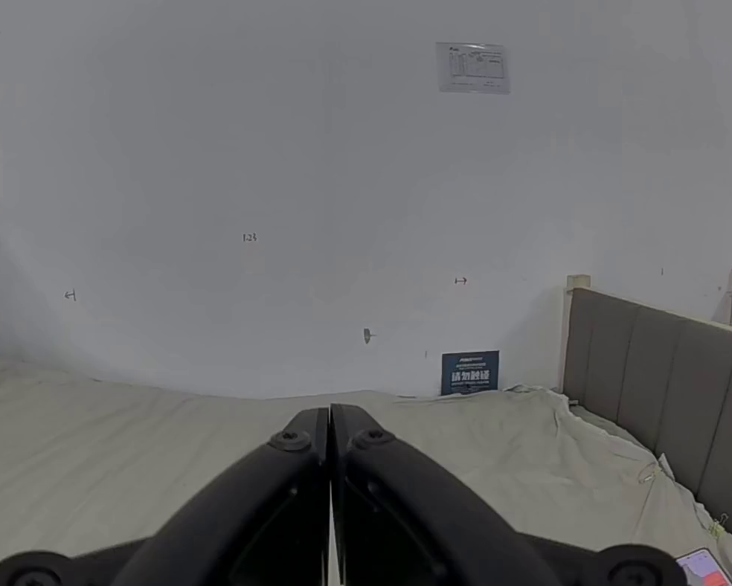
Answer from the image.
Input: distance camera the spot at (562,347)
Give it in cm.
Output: 119.8 cm
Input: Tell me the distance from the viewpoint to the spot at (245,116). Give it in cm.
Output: 111.6 cm
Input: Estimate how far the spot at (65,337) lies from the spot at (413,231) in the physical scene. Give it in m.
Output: 1.201 m
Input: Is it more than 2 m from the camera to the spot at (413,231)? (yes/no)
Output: no
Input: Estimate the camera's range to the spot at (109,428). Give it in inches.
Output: 33.9 in
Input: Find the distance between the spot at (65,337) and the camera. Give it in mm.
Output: 1201 mm
